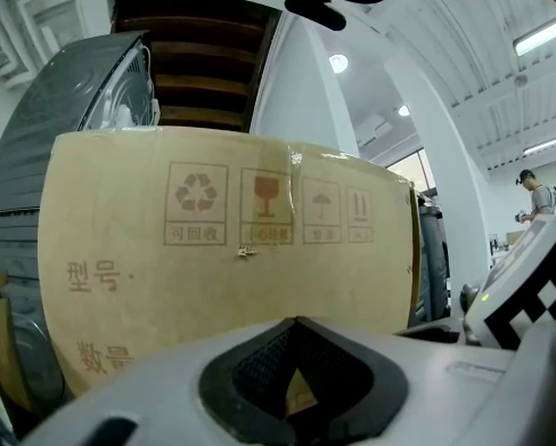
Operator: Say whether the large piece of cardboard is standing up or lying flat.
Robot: It is standing upright.
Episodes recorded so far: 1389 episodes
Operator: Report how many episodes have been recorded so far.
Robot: 1389 episodes
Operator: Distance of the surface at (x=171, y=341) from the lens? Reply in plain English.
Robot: That's 106 mm.
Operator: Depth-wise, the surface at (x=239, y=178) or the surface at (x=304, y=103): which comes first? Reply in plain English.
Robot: The surface at (x=239, y=178) is closer to the camera.
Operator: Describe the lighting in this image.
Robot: The space is lit by bright ceiling lights, while the area under the wooden steps or slats at the top is dark.
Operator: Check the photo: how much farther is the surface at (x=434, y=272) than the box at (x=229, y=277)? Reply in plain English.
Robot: Around 810 mm, I think.
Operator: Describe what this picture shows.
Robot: A wide-angle view from a gripper shows a large brown cardboard panel with printed symbols and Chinese text in a white indoor space, with dark grey cases on the left and a person in a cap at the far right.
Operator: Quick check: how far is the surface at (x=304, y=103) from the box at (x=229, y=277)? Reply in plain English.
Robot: Approximately 882 mm.
